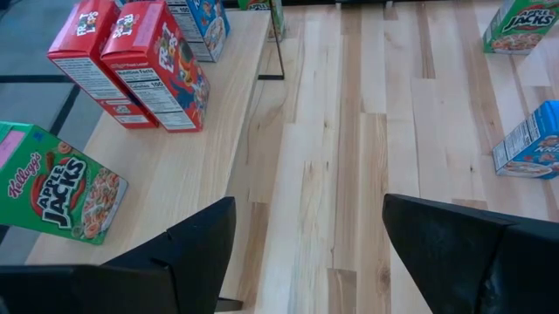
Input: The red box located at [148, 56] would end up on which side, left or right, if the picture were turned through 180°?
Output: Right.
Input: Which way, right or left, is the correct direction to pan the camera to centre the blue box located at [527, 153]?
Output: Right.
